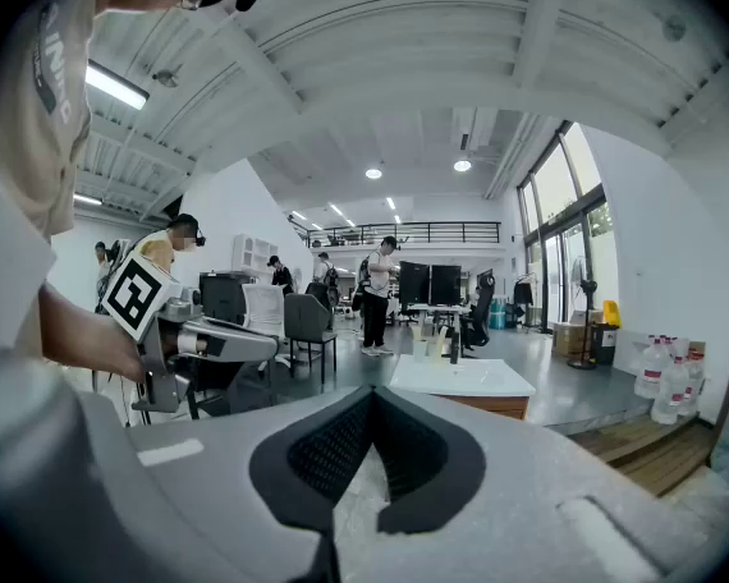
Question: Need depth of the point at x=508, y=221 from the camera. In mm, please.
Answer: 5194 mm.

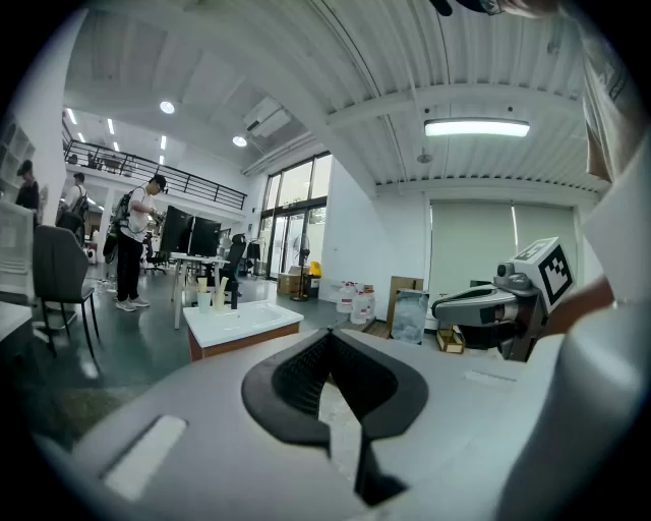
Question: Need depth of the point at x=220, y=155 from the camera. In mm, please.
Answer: 4863 mm.

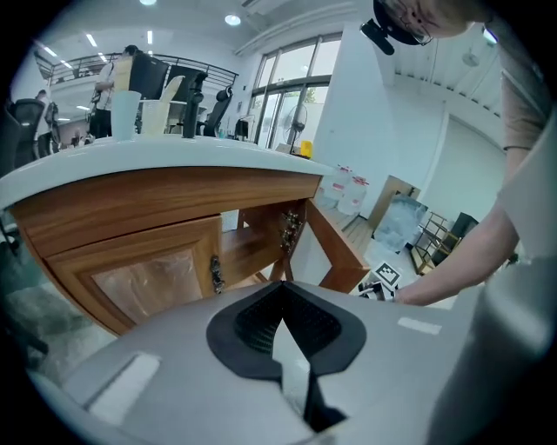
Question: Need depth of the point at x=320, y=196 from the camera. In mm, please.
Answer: 1990 mm.

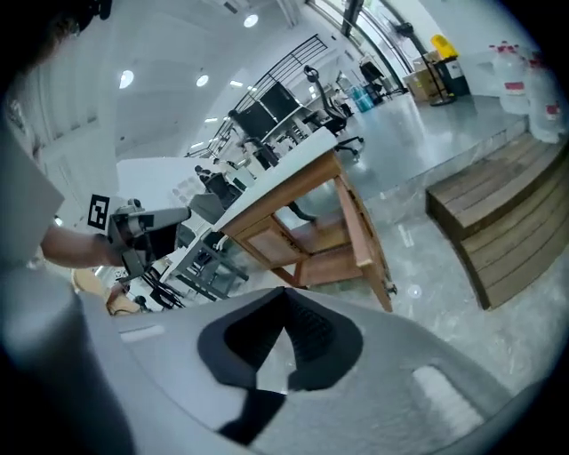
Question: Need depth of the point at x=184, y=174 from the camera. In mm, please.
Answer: 3461 mm.

